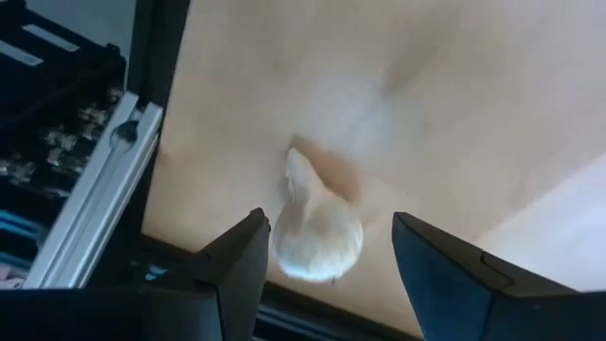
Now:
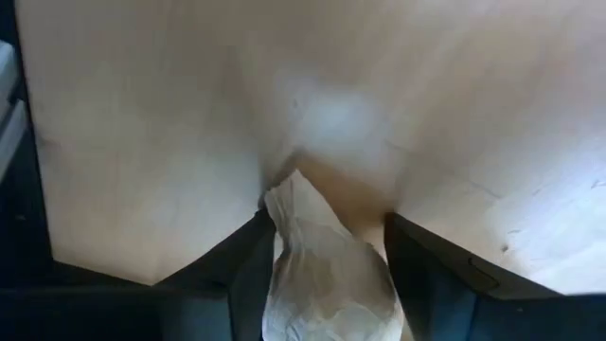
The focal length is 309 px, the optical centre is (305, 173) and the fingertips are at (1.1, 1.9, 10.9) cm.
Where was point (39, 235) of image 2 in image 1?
[137, 216]
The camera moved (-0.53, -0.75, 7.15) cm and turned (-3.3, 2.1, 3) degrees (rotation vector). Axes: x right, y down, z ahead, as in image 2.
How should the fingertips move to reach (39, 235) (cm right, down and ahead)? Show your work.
In image 1: (137, 216)
Lens distortion: small
With the camera's turn undone = (137, 216) rotated by (3.3, -2.1, -3) degrees = (125, 208)
Parallax in x = 125 − 39 = 86 px
Pixels from centre = 125 − 305 = -180 px
Depth = (focal length × move right − pixels from centre × move ahead) ÷ parallax = (309 × (-0.53) − (-180) × 7.15) ÷ 86 = (-163.77 − (-1287)) ÷ 86 = 1123.23 ÷ 86 = 13.1 cm
Right of the camera = (x − centre x) × depth ÷ focal length = (39 − 305) × 13.1 ÷ 309 = -11.3 cm
Down from the camera = (y − centre y) × depth ÷ focal length = (235 − 173) × 13.1 ÷ 309 = 2.6 cm
From the fingertips = (right, down, depth) − fingertips = (-11.3, 2.6, 13.1) − (1.1, 1.9, 10.9) = (-12.4, 0.7, 2.2) cm
Would closing now pinch that exact spot? no
